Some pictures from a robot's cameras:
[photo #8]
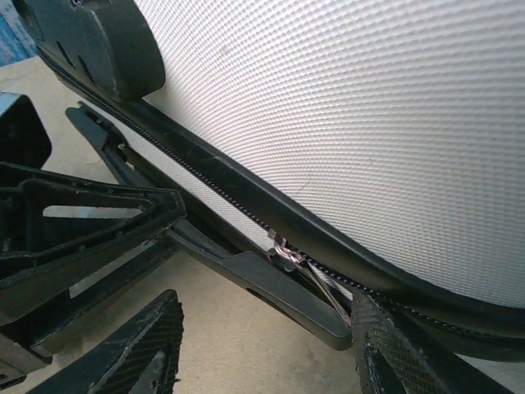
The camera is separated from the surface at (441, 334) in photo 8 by 8.8 cm.
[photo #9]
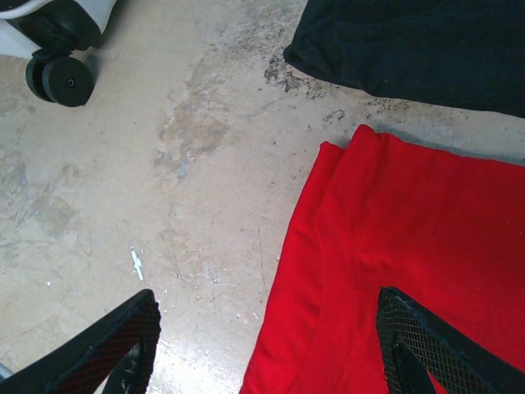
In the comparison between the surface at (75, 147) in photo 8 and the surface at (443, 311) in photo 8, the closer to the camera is the surface at (443, 311) in photo 8.
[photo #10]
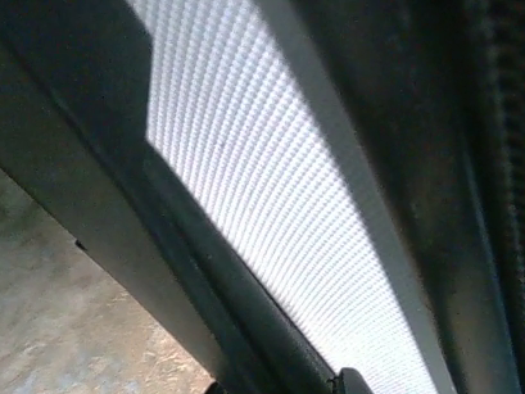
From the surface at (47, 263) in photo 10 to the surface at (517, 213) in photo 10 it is 9.9 cm.
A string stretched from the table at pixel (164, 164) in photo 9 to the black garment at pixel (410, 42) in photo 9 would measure 26.5 cm.
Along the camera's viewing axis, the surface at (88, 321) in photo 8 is 14.0 cm out.
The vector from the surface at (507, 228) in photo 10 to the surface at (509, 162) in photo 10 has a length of 1.4 cm.
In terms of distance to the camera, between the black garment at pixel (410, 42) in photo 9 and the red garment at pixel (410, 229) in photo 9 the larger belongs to the black garment.
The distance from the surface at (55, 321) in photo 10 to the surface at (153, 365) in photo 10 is 3.5 cm.
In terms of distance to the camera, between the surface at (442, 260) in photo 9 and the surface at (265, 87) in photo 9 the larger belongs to the surface at (265, 87) in photo 9.
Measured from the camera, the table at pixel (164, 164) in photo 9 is 34.5 cm away.
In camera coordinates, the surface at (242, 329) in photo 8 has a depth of 18.2 cm.
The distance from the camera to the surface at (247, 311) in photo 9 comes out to 27.8 cm.
